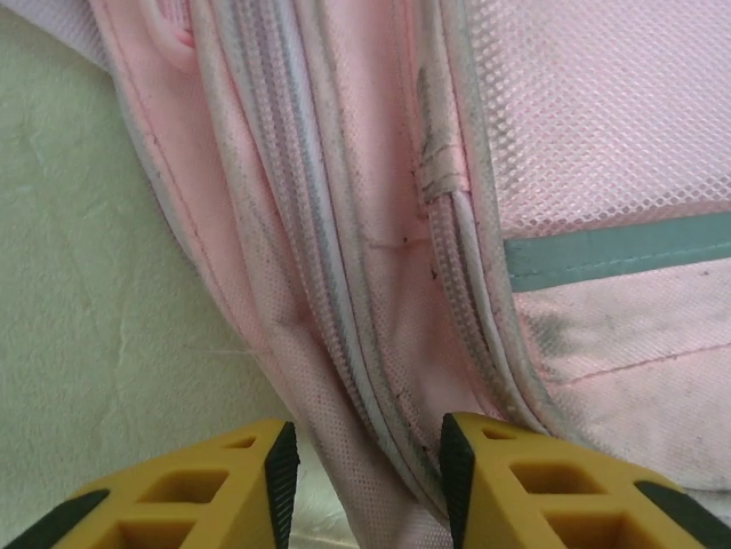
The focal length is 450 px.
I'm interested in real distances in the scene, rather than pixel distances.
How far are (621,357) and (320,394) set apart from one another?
0.069 m

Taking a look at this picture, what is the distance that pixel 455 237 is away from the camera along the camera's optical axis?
0.260ft

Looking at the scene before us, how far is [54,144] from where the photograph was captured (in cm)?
10.6

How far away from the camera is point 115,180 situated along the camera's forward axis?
0.109 m

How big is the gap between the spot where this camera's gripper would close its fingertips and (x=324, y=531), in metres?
0.043

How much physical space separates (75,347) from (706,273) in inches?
5.83

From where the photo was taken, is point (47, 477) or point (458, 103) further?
point (47, 477)

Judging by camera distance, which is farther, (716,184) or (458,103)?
(716,184)

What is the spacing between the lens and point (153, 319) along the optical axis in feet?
0.358

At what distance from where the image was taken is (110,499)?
0.062m

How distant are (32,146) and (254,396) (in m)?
0.080

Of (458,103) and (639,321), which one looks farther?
(639,321)

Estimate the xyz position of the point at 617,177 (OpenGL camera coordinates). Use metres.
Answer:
(0.054, 0.020, -0.094)

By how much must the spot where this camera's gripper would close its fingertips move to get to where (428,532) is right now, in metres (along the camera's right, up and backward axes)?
(0.014, -0.022, -0.001)

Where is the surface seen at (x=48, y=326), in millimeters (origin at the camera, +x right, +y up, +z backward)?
(-73, -13, -103)

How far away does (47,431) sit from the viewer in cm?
10.1

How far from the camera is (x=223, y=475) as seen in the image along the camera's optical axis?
0.070m

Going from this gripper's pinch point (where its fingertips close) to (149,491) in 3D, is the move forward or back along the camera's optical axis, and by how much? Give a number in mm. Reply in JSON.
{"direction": "back", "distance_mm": 30}

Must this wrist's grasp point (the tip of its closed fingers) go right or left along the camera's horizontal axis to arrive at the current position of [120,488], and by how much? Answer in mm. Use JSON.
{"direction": "left", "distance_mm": 36}

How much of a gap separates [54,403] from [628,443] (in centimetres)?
13.3

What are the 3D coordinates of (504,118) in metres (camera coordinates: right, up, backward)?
(0.028, 0.030, -0.086)

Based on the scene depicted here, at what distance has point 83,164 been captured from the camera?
0.352ft

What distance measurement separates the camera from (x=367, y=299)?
0.285 ft

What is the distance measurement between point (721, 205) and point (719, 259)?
0.013m

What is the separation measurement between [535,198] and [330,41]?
0.162 ft
